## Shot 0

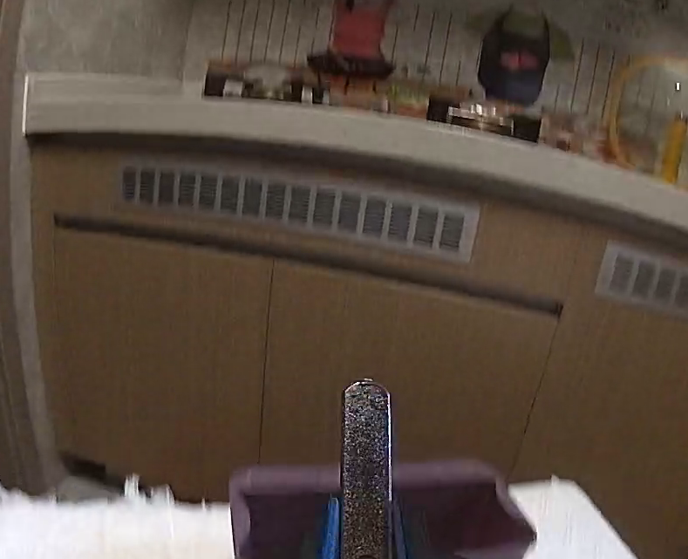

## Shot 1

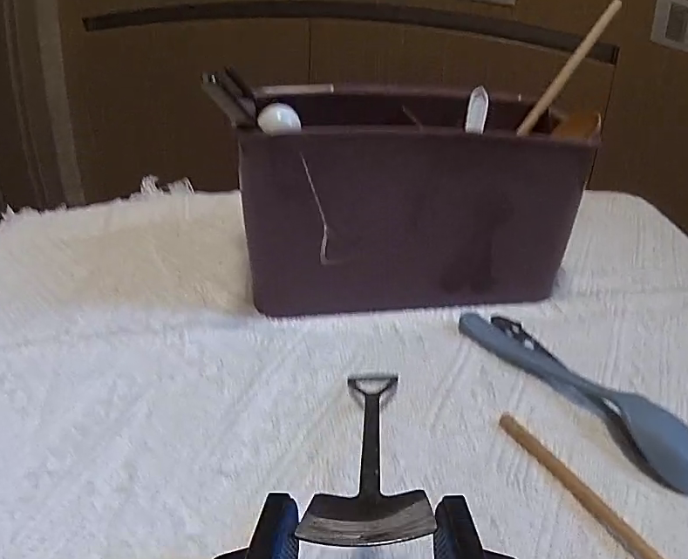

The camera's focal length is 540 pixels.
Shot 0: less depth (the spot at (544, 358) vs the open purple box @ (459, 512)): the open purple box @ (459, 512)
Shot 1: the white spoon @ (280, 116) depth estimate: 25 centimeters
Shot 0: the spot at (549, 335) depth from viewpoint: 77 centimeters
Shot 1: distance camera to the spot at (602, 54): 65 centimeters
